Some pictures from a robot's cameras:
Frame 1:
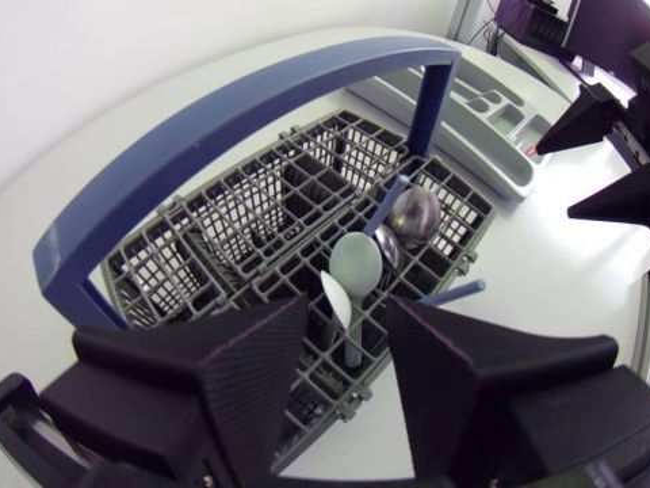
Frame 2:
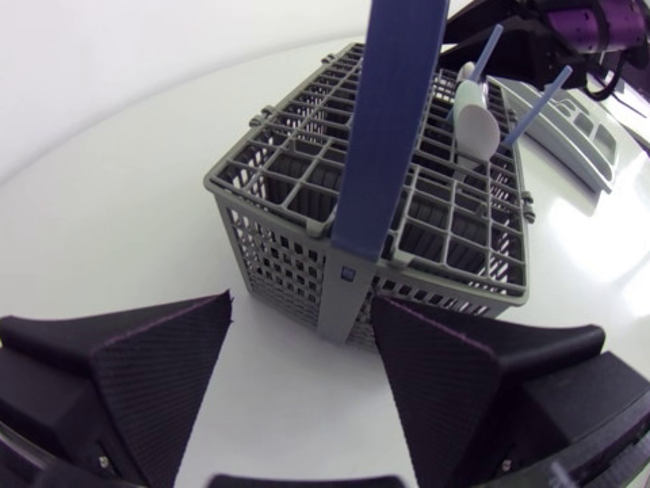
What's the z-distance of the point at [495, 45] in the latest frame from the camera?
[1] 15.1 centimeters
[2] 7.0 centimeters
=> [1] 15.1 centimeters
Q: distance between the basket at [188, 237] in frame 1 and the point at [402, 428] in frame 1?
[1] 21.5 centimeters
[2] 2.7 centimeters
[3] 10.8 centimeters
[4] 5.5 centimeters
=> [1] 21.5 centimeters
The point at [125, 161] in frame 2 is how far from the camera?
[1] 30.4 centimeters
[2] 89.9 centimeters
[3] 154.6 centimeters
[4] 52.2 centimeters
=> [1] 30.4 centimeters
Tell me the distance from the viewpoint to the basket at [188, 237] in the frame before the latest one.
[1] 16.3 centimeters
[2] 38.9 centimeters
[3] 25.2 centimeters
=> [1] 16.3 centimeters
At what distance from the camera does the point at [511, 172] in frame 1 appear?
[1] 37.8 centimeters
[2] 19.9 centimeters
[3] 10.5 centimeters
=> [1] 37.8 centimeters
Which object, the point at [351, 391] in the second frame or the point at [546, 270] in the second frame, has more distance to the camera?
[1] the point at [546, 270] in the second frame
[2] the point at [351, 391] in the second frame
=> [1] the point at [546, 270] in the second frame
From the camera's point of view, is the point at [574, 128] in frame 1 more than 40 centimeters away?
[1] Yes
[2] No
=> [2] No
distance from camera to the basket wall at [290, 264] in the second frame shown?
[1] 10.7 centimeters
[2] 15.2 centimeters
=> [2] 15.2 centimeters
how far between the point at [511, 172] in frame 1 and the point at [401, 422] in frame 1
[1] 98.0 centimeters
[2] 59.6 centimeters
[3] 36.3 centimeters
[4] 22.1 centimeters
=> [3] 36.3 centimeters
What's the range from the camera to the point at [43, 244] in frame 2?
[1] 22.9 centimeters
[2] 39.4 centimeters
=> [1] 22.9 centimeters
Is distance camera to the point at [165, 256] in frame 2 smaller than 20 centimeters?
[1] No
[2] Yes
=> [1] No
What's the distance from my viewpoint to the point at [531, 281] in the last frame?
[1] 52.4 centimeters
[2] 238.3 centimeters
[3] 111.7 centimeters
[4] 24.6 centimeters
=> [4] 24.6 centimeters
